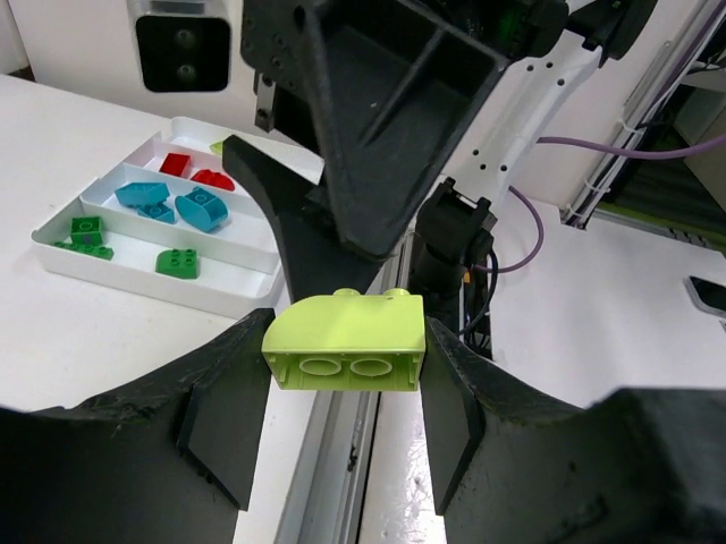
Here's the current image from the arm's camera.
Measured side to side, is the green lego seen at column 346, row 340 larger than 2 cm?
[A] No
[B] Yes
B
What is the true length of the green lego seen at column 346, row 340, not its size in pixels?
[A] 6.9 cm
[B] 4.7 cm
B
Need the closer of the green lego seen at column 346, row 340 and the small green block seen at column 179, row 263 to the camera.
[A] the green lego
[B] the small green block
A
